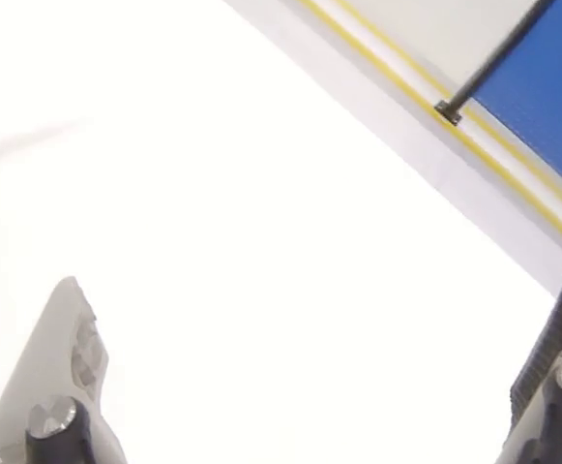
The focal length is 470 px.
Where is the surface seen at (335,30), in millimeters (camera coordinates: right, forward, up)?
(237, 2112, 901)

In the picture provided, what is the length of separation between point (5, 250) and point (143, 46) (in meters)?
0.242

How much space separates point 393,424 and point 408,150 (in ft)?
5.323

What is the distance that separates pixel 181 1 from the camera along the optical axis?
0.510 meters

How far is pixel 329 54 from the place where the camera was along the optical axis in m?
1.970

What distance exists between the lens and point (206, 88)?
0.435 metres

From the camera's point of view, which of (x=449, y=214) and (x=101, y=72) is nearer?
(x=101, y=72)

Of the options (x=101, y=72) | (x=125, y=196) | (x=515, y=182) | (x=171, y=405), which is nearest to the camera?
(x=171, y=405)

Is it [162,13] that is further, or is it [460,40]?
[460,40]

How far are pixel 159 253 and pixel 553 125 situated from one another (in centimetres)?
213.7

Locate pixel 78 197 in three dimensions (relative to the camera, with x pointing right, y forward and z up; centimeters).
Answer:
(-12.9, 30.9, 2.1)

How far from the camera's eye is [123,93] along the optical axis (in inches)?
15.13

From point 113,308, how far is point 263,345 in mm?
92

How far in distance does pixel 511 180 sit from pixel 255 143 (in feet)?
6.200

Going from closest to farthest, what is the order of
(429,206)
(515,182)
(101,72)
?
(101,72) < (429,206) < (515,182)

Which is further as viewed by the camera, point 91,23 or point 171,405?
point 91,23

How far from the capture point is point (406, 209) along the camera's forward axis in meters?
0.456

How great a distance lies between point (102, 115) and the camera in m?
0.360

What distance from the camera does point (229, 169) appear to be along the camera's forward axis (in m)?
0.385

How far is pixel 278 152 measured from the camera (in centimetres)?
42.3

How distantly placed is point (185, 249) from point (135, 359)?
0.275 ft

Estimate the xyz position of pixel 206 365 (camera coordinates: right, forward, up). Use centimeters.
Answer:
(-4.5, 27.5, -7.9)

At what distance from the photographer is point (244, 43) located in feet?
1.677
